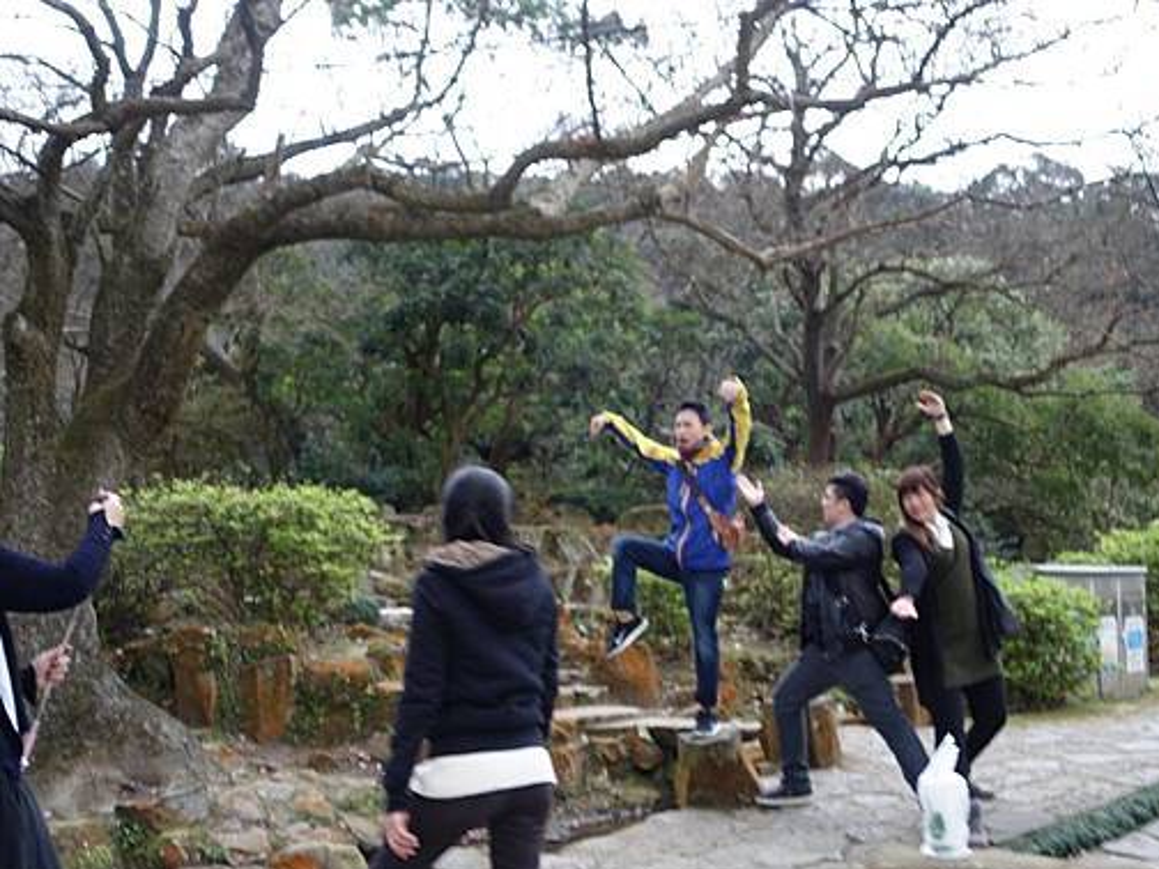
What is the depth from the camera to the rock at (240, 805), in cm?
583.2
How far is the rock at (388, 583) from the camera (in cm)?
1118.8
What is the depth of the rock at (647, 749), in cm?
709.8
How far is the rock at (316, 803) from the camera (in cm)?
585.5
